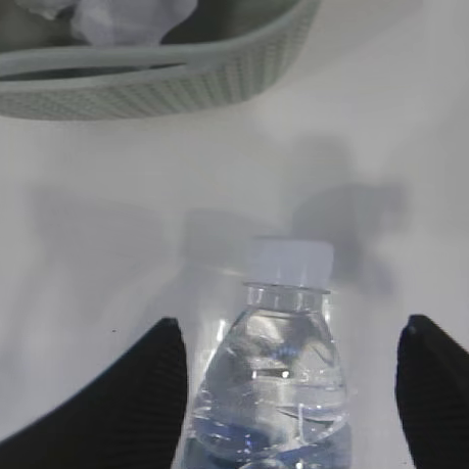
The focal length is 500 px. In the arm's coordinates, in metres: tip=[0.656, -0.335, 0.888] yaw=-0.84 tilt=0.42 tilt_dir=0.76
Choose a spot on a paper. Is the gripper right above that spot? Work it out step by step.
Paper: at (120, 20)
Going straight down, the gripper lands at: (287, 296)
Error right in the picture ≈ -0.061 m
Error up in the picture ≈ 0.099 m
Picture right, in the arm's axes = (cos(yaw), sin(yaw)) = (cos(-0.84), sin(-0.84)) = (0.667, -0.745)
Picture up, in the arm's axes = (-sin(yaw), cos(yaw)) = (0.745, 0.667)
Move = error right * picture right + error up * picture up = -0.061 * (0.667, -0.745) + 0.099 * (0.745, 0.667) = (0.033, 0.111) m
Goal = tip + move = (0.656, -0.335) + (0.033, 0.111) = (0.689, -0.224) m
Length of the move = sqrt(0.033^2 + 0.111^2) = 0.116 m
Lined up (within 0.02 m)? 0.116 >= 0.02, so no
